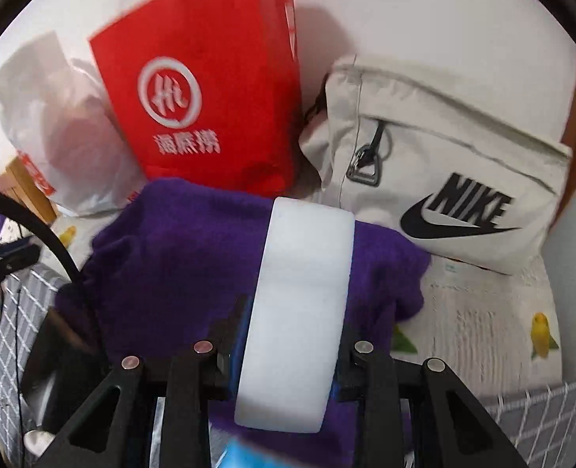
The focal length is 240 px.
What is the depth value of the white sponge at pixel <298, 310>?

Roughly 8.1 centimetres from the viewpoint.

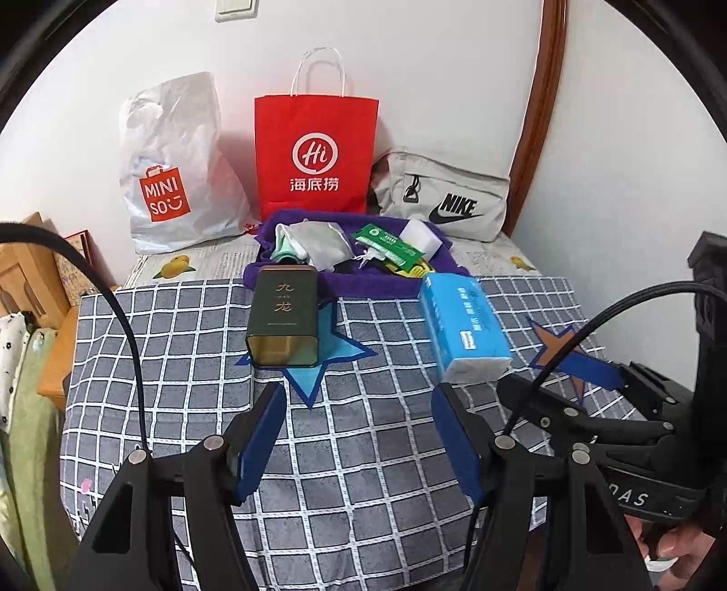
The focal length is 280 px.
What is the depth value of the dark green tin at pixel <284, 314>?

Roughly 29.8 centimetres from the viewpoint.

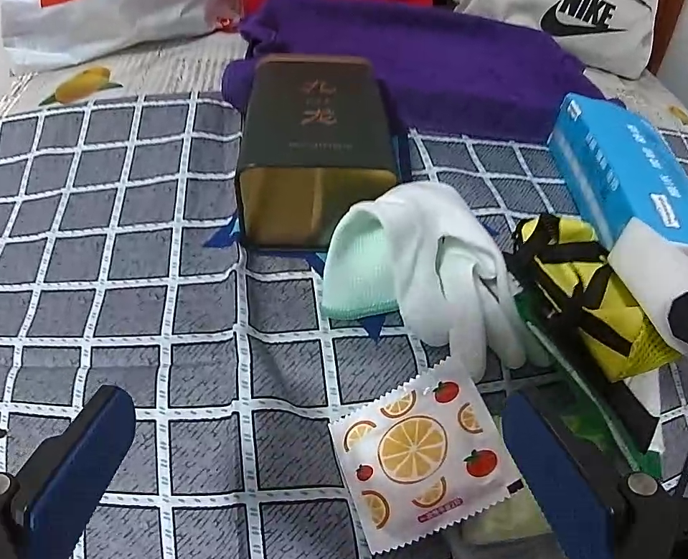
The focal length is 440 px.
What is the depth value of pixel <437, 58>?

Roughly 40.5 centimetres from the viewpoint.

